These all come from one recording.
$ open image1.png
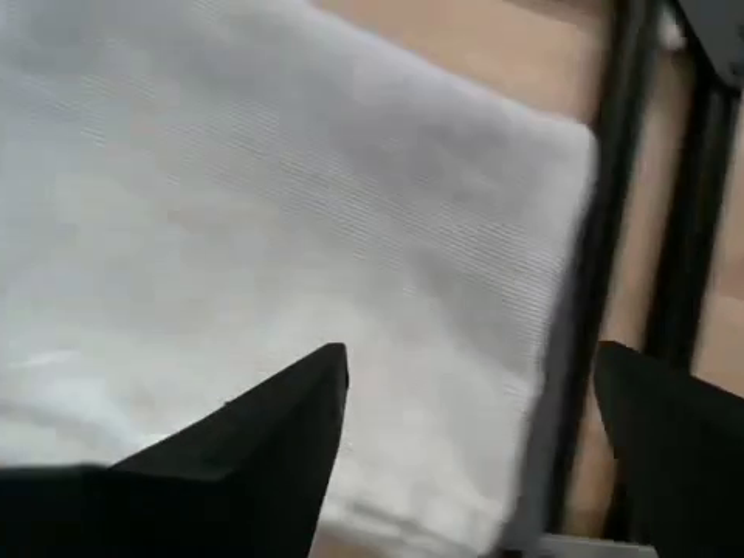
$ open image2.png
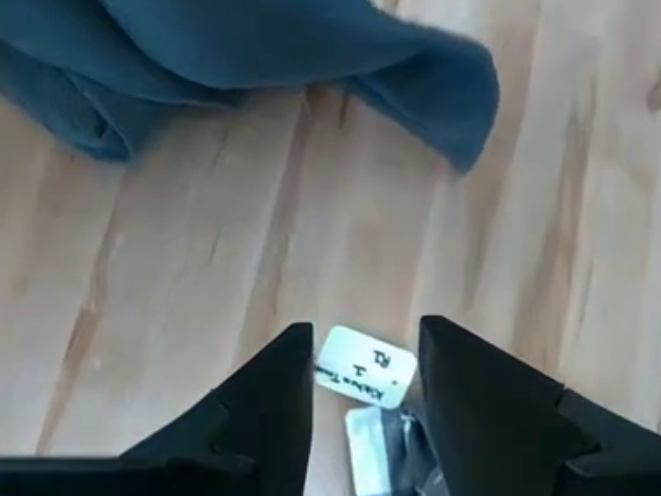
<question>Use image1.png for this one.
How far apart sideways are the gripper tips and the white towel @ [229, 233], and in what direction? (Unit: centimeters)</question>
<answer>left 9.7</answer>
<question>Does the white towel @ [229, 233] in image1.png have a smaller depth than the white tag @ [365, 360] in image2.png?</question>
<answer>yes</answer>
